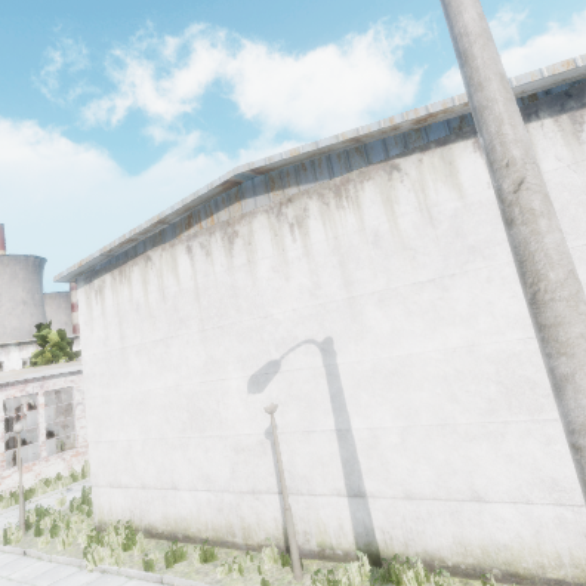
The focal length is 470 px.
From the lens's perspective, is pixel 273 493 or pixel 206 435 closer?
pixel 273 493

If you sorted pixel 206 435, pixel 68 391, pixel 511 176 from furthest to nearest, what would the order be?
1. pixel 68 391
2. pixel 206 435
3. pixel 511 176

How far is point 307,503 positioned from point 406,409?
10.9 feet

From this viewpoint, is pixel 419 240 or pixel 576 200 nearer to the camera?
pixel 576 200

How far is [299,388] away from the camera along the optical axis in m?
11.4

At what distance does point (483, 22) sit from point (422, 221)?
6.05 m

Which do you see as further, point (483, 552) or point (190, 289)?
point (190, 289)

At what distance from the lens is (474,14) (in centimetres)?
372

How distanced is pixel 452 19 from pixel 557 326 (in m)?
2.60

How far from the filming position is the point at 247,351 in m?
12.2

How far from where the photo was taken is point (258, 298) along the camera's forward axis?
11959 mm

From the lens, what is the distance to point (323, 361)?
11.0 metres

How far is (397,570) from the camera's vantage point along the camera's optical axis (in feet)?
32.0

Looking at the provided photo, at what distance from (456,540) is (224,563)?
4964 millimetres

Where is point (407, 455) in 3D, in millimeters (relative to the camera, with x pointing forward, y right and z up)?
(10037, 2221, -3090)

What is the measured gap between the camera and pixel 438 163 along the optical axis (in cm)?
940

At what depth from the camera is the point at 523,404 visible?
885 centimetres

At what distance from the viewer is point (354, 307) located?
1053 centimetres

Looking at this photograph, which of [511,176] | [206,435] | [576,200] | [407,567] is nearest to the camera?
[511,176]

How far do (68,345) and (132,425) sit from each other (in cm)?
3207

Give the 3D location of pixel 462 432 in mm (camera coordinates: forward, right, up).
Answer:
(9441, 3105, -2498)

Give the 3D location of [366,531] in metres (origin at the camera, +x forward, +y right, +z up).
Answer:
(10.59, 1.45, -4.76)

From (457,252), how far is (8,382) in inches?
876
